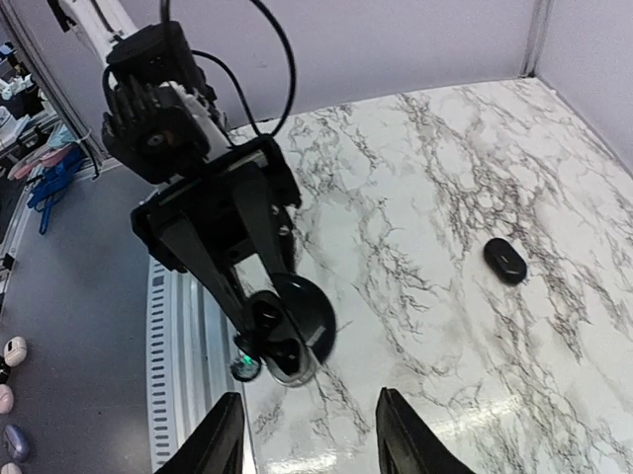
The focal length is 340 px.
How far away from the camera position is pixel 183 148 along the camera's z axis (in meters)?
0.142

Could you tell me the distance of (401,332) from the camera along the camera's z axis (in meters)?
0.359

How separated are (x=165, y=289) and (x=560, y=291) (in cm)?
52.2

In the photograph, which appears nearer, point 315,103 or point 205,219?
point 205,219

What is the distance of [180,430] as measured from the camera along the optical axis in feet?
1.074

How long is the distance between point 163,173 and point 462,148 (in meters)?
0.489

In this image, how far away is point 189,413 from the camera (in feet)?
1.110

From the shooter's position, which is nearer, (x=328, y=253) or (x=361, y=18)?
(x=328, y=253)

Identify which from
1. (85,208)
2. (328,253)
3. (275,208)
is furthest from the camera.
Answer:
(85,208)

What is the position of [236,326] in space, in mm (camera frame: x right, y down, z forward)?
(-34, 44, 158)

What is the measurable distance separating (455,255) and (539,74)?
59.2 centimetres

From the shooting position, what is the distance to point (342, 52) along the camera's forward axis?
0.588m

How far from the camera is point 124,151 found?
0.120 meters

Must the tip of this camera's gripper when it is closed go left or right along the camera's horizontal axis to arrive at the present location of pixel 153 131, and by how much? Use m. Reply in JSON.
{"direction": "left", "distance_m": 0.062}

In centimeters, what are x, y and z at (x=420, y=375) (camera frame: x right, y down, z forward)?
(11.9, 15.0, 32.8)

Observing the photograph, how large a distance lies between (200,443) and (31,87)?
1.208m

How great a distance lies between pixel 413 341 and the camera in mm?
351

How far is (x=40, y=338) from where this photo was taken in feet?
1.368

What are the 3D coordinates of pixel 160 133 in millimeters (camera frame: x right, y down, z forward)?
(-59, -40, 124)

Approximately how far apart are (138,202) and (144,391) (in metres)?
0.325

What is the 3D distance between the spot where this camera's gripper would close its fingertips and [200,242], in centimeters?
10.7

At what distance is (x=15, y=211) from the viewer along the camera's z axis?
621 millimetres

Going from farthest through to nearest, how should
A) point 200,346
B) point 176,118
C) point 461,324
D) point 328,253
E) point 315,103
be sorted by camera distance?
point 315,103
point 328,253
point 200,346
point 461,324
point 176,118

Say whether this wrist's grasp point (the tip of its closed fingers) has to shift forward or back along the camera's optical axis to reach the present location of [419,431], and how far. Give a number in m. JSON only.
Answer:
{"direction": "back", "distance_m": 0.025}

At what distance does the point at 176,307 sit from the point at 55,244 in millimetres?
333

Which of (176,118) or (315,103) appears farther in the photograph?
(315,103)

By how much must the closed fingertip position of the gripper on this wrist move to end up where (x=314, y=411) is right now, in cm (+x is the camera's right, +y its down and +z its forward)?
(0.5, 13.3, 23.1)
